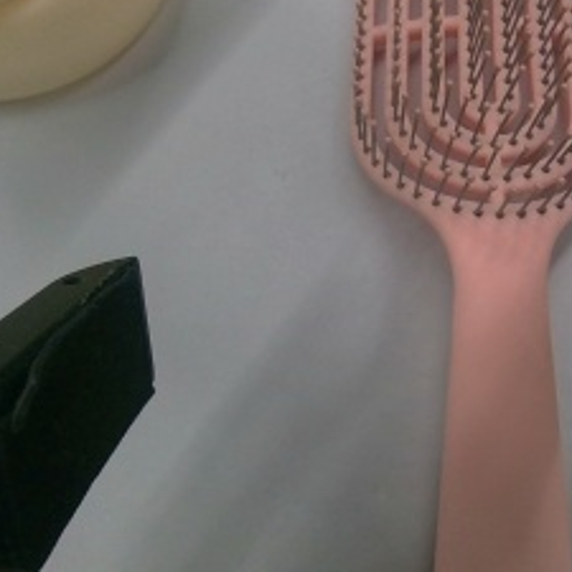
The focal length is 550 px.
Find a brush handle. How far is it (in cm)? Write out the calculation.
Location: (504, 507)
Edge pixels: (448, 405), (555, 405)
Apparent size = 555 − 448 = 107 px
Physical size ≈ 2.2 cm
Depth = focal length × physical size ÷ apparent size = 550 × 2.2 ÷ 107 = 11.3 cm
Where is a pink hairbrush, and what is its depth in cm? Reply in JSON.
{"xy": [504, 108], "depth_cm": 13.7}
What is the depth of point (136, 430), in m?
0.138
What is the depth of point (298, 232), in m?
0.149
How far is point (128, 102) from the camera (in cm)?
16.1
